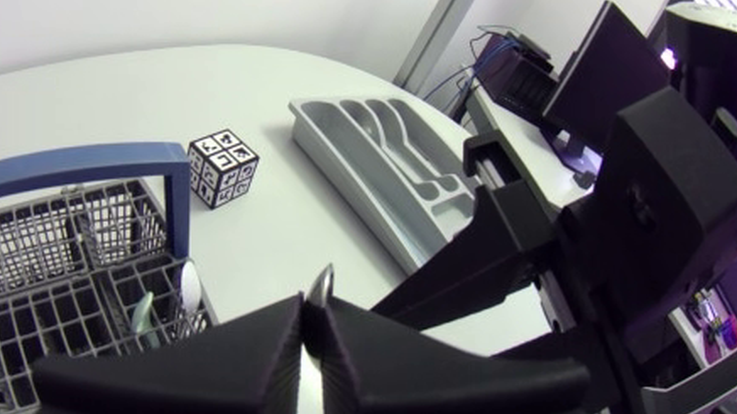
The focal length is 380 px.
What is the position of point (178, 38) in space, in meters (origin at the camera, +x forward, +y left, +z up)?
(0.638, 0.366, 0.340)

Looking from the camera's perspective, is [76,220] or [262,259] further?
[262,259]

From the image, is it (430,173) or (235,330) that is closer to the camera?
(235,330)

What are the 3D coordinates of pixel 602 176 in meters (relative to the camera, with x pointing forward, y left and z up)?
(0.109, -0.078, 0.010)

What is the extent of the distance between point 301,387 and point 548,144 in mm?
1257

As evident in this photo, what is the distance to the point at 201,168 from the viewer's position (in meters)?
0.40

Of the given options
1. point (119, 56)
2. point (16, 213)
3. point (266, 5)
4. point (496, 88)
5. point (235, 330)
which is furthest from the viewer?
point (496, 88)

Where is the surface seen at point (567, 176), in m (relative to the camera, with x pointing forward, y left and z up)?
(1.144, -0.660, 0.097)

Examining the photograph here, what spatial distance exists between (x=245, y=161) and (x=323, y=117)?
0.728ft

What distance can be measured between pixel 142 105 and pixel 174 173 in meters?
0.41

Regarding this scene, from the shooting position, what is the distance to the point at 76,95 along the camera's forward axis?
0.43 m

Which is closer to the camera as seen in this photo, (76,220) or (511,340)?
(76,220)

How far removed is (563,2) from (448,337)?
2022mm

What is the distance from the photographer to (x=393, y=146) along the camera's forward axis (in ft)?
2.27

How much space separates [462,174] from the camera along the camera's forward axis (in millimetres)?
685

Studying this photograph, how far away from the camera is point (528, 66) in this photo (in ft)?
3.86

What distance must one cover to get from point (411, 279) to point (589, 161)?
1.58 meters

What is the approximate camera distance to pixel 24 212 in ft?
0.61

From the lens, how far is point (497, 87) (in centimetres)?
124.6

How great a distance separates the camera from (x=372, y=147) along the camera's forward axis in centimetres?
57.3

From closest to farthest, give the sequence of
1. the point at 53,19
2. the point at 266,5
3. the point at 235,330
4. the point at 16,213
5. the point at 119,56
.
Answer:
1. the point at 235,330
2. the point at 16,213
3. the point at 53,19
4. the point at 119,56
5. the point at 266,5

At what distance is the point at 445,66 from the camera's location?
4.581 ft

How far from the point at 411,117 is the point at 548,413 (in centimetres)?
72.5
